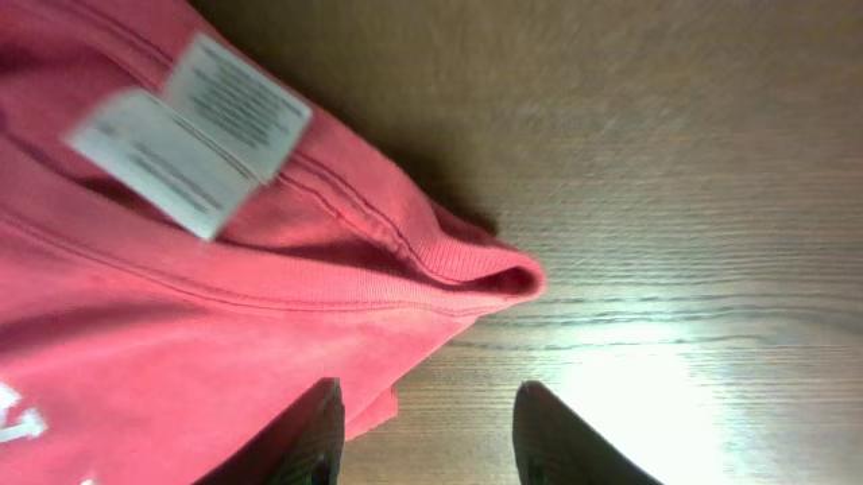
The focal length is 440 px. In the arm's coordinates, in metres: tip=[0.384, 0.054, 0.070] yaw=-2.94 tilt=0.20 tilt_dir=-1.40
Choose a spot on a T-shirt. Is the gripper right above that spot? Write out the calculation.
T-shirt: pixel (171, 330)
Going straight down, the gripper lands at: (426, 294)
Error right in the picture ≈ -0.098 m
Error up in the picture ≈ -0.018 m
Picture right, in the arm's axes = (cos(yaw), sin(yaw)) = (cos(-2.94), sin(-2.94)) = (-0.980, -0.200)
Picture up, in the arm's axes = (-sin(yaw), cos(yaw)) = (0.200, -0.980)
Move = error right × picture right + error up × picture up = -0.098 × (-0.980, -0.200) + (-0.018) × (0.200, -0.980) = (0.092, 0.037) m
Target = tip + move = (0.384, 0.054) + (0.092, 0.037) = (0.476, 0.091) m
Length of the move = √(0.092² + 0.037²) = 0.099 m
Lined up (within 0.02 m)? 0.099 ≥ 0.02, so no
